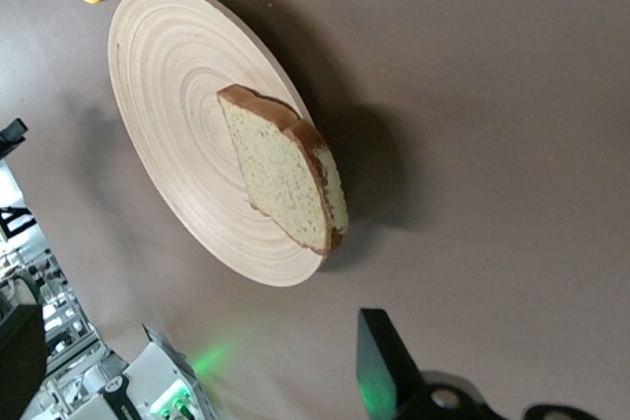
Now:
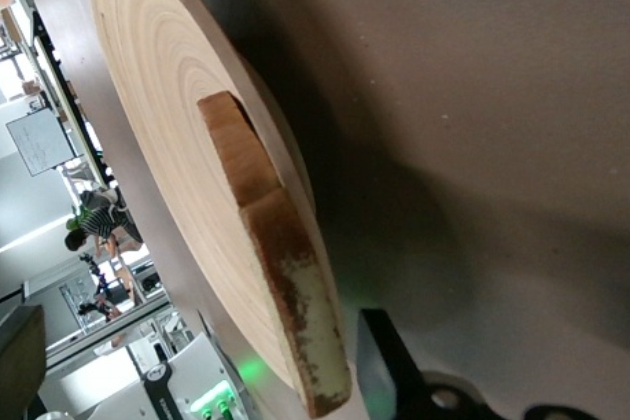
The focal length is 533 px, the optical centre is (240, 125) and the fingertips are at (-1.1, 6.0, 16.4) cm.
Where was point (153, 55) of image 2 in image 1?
[159, 72]
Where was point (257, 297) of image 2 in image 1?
[250, 240]
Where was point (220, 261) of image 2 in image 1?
[210, 224]
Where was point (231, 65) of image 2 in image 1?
[267, 55]
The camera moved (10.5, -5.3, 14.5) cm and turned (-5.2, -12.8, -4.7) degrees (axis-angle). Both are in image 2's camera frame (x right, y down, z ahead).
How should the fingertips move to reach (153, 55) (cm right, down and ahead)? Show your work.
Match in image 1: (159, 72)
Lens distortion: small
Without the rotation = (159, 72) rotated by (5.2, 12.8, 4.7) degrees = (285, 21)
Disparity in x = 285 - 153 = 132 px
Pixels from centre = 285 - 240 = 45 px
Depth = (focal length * move right - pixels from centre * move ahead) / disparity = (533 * 10.5 - 45 * 14.5) / 132 = (5596.5 - 652.5) / 132 = 4944 / 132 = 37.5 cm
Right of the camera = (x - centre x) * depth / focal length = (153 - 240) * 37.5 / 533 = -6.1 cm
Down from the camera = (y - centre y) * depth / focal length = (55 - 125) * 37.5 / 533 = -4.9 cm
Offset = (right, down, depth) - fingertips = (-6.1, -4.9, 37.5) - (-1.1, 6.0, 16.4) = (-5.0, -10.9, 21.1) cm
Would the fingertips close on that exact spot? no
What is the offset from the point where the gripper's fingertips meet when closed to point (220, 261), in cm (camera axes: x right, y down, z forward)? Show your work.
Match in image 1: (210, 224)
Lens distortion: small
Without the rotation = (210, 224) rotated by (5.2, 12.8, 4.7) degrees = (323, 177)
Disparity in x = 323 - 220 = 103 px
Pixels from centre = 323 - 240 = 83 px
Depth = (focal length * move right - pixels from centre * move ahead) / disparity = (533 * 10.5 - 83 * 14.5) / 103 = (5596.5 - 1203.5) / 103 = 4393 / 103 = 42.7 cm
Right of the camera = (x - centre x) * depth / focal length = (220 - 240) * 42.7 / 533 = -1.6 cm
Down from the camera = (y - centre y) * depth / focal length = (261 - 125) * 42.7 / 533 = 10.9 cm
Offset = (right, down, depth) - fingertips = (-1.6, 10.9, 42.7) - (-1.1, 6.0, 16.4) = (-0.5, 4.9, 26.3) cm
Would the fingertips close on that exact spot? no
